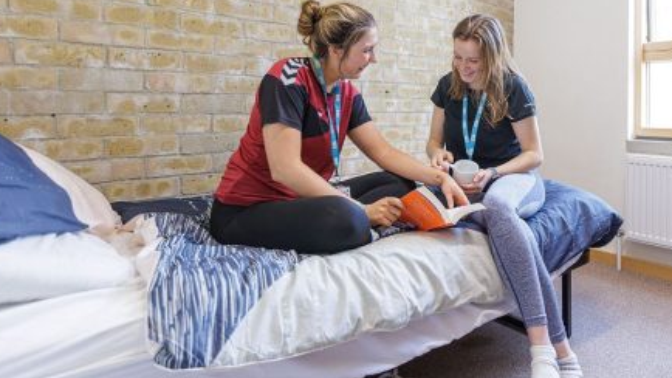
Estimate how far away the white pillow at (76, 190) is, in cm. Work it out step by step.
Edges: (19, 144), (120, 222)
Physical span ~ 38.3 cm
Apparent span = sqrt((120 - 19)**2 + (222 - 144)**2) = 128 px
Focal length ~ 500 px
Distance from the camera = focal length * physical span / apparent span = 500 * 38.3 / 128 = 149.6 cm
